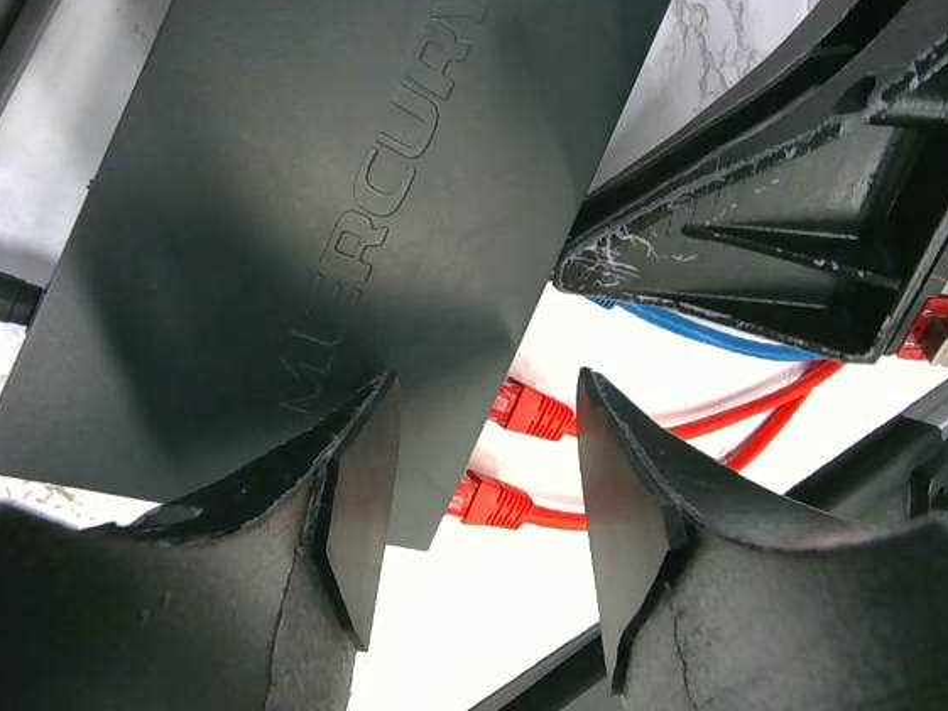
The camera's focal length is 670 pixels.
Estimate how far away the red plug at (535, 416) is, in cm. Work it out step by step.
Real size ≈ 1.2 cm
Edge pixels: (527, 434), (545, 395)
Size in pixels = sqrt((545 - 527)^2 + (434 - 395)^2) = 43 px
Distance = focal length * real size / size in pixels = 670 * 1.2 / 43 = 18.7 cm
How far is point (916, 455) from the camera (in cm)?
32.6
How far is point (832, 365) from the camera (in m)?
0.262
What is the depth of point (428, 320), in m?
0.154
